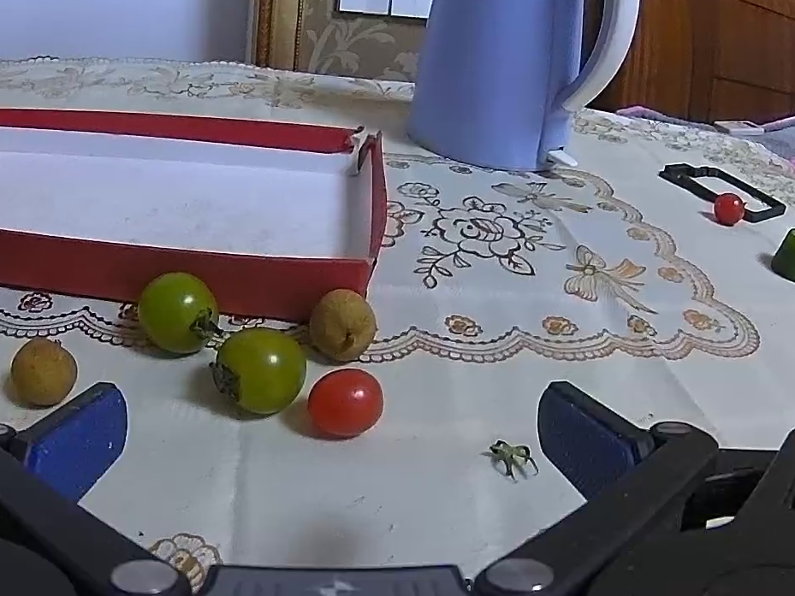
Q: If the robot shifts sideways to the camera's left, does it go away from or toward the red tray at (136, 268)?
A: Toward.
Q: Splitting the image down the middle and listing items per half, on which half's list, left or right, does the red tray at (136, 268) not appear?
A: Right.
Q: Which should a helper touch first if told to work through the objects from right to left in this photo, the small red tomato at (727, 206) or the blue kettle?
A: The small red tomato.
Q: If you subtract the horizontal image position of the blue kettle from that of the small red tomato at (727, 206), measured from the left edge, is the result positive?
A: Yes.
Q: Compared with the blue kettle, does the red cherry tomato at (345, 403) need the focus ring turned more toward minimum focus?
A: Yes.
